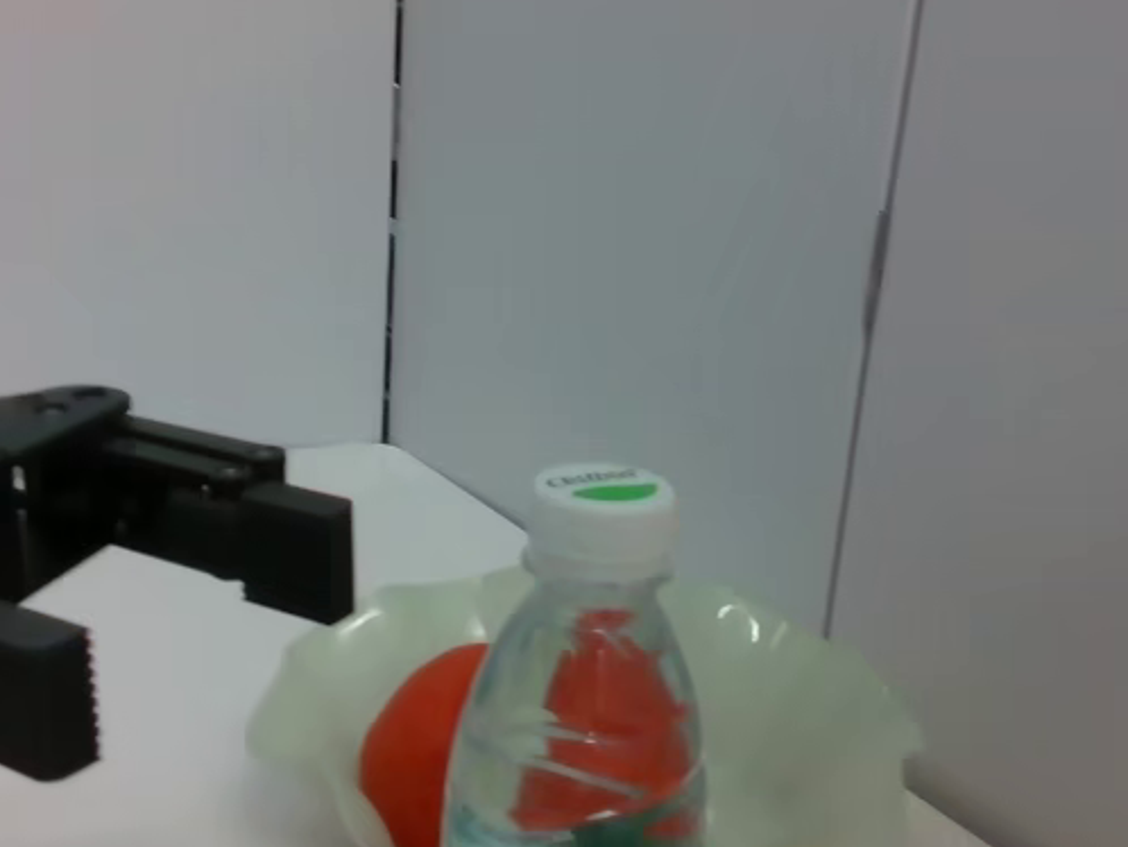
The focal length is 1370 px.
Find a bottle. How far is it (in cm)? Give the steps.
Location: (576, 777)
Opposite edges: (463, 720), (696, 720)
Size in pixels = 696 - 463 = 233 px
True size: about 5.1 cm
Depth = focal length * true size / size in pixels = 1370 * 5.1 / 233 = 30.0 cm
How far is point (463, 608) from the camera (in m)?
0.533
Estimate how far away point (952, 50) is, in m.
0.480
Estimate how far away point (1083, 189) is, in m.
0.443
